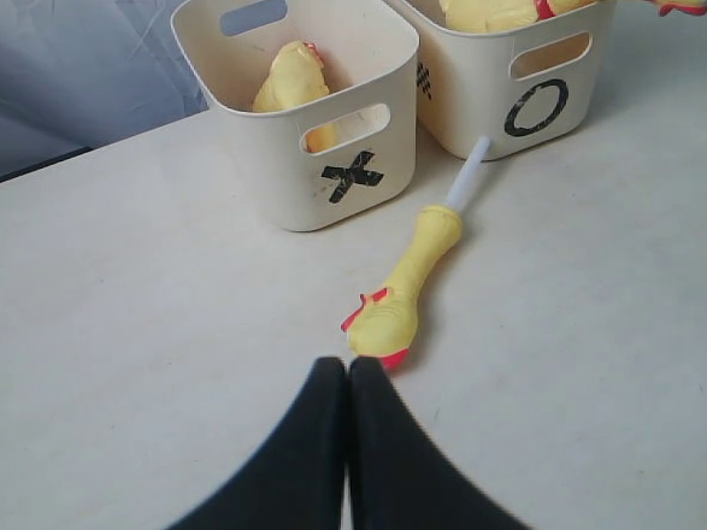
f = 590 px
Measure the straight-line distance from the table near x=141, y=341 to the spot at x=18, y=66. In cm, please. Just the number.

49.6

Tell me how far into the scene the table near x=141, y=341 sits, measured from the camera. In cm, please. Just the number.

49.4

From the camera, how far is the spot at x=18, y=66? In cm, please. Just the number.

76.5

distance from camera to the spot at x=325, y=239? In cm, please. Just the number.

54.4

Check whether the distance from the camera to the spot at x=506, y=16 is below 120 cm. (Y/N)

Y

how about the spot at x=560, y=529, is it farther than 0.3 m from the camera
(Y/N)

Y

